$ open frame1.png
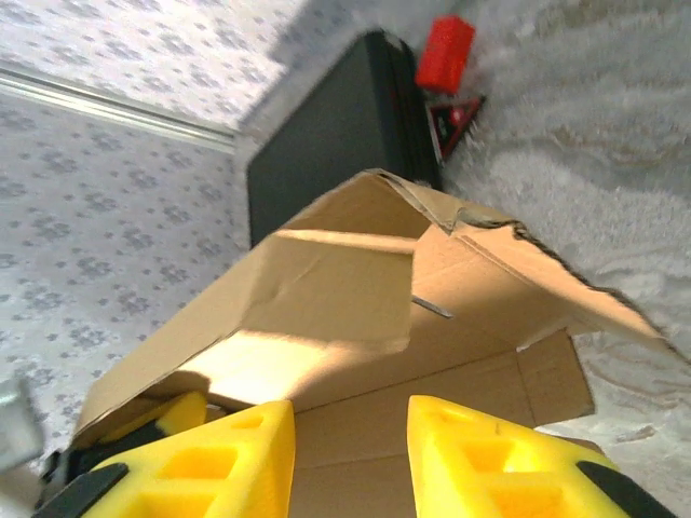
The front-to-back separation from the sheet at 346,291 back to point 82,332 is 21.5 inches.
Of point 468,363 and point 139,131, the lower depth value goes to point 468,363.
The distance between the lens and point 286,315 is 4.6 inches.
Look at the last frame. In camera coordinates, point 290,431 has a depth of 3.6 inches.
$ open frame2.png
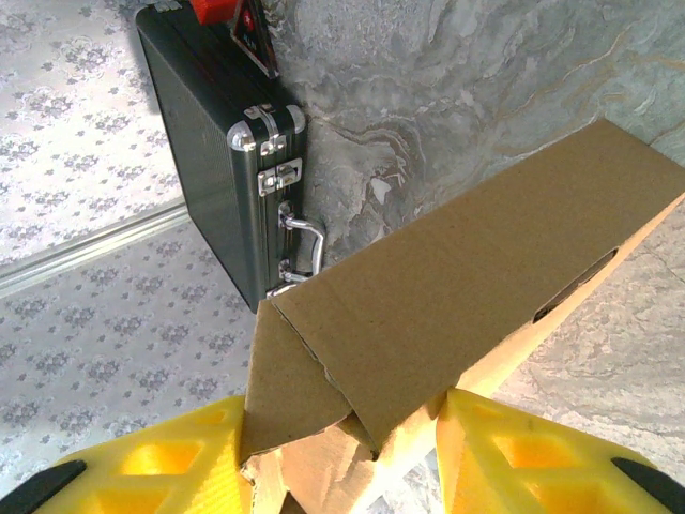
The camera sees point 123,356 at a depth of 29.2 inches.
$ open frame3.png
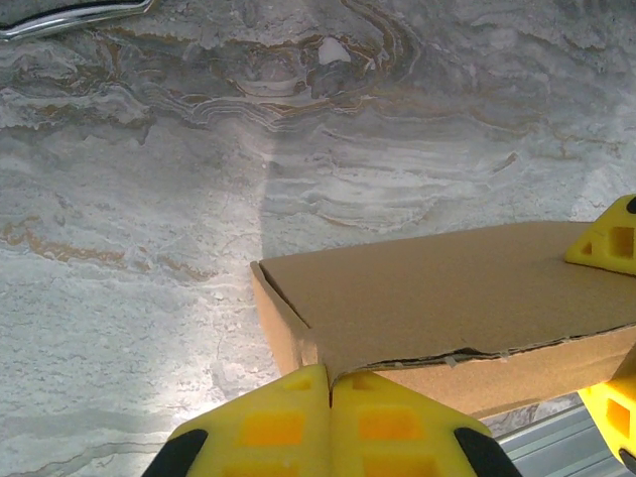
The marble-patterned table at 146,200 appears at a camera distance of 9.3 inches.
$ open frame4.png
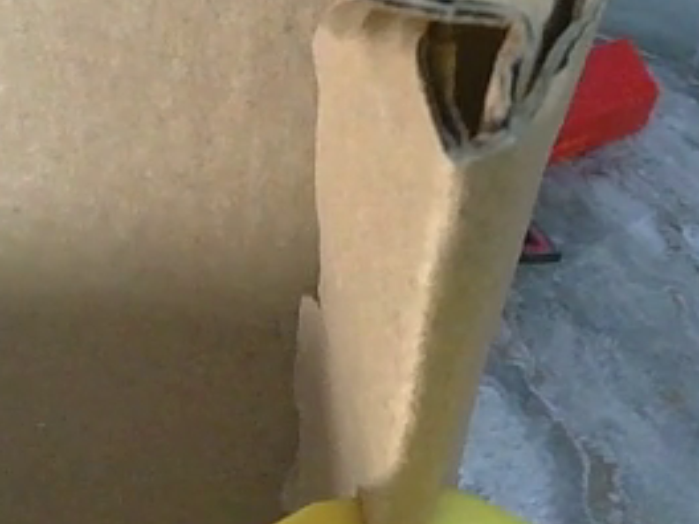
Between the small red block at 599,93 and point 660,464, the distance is 5.6 inches.
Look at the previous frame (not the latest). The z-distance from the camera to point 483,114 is 11.2 inches.
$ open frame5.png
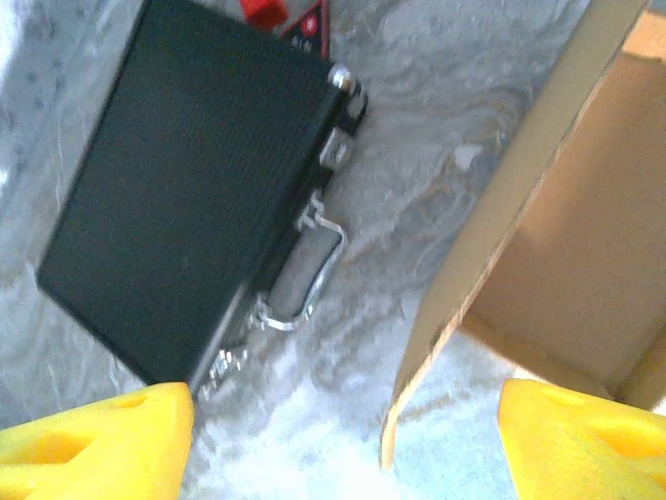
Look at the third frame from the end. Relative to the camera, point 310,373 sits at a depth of 3.3 inches.
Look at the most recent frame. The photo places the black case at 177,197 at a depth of 12.7 inches.
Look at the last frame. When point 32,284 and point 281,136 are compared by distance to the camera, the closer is point 281,136.
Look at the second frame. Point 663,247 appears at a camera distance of 6.0 inches.
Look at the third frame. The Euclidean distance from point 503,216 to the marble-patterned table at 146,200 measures 9.6 inches.
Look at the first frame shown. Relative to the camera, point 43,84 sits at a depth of 27.5 inches.
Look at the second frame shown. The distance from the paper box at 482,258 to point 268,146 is 9.5 inches.
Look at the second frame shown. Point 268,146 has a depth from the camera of 12.4 inches.
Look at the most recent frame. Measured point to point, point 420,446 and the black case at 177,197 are 10.9 inches apart.
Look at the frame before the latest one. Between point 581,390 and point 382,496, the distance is 12.3 inches.
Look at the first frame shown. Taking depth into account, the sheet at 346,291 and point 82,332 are 27.6 inches apart.
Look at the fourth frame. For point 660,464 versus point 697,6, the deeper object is point 697,6.
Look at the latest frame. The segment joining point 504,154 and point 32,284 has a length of 20.9 inches.
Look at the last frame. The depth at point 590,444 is 2.4 inches.
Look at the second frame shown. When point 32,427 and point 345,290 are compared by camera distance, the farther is point 32,427.
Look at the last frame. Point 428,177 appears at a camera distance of 12.5 inches.
